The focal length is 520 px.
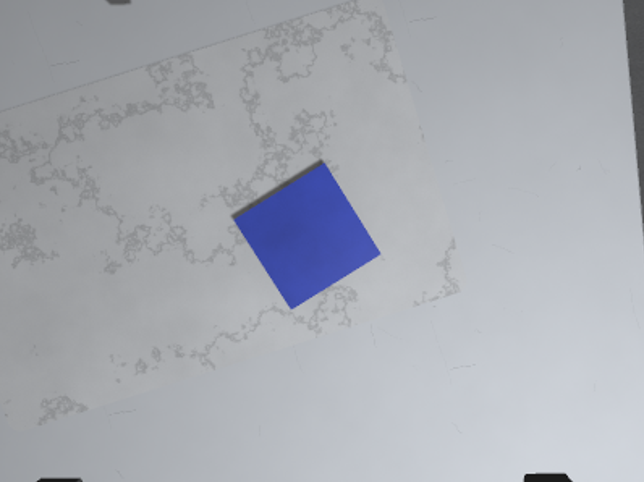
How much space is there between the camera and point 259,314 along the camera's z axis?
37.2 centimetres

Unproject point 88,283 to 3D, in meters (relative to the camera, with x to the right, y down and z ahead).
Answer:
(-0.162, 0.031, 0.377)

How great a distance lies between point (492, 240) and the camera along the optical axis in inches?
14.26

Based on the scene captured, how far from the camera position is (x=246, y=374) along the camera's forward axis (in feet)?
1.231

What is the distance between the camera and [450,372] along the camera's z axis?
1.207 feet

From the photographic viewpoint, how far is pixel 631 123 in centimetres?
35.4

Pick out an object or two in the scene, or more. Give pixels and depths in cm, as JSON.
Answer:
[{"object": "tile", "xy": [308, 236], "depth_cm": 36.1}]

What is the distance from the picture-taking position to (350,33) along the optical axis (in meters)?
0.360

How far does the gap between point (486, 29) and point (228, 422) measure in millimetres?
332

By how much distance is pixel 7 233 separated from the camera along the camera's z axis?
0.378 m

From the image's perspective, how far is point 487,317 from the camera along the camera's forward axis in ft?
1.197

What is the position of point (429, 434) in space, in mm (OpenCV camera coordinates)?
(79, 142, 371)
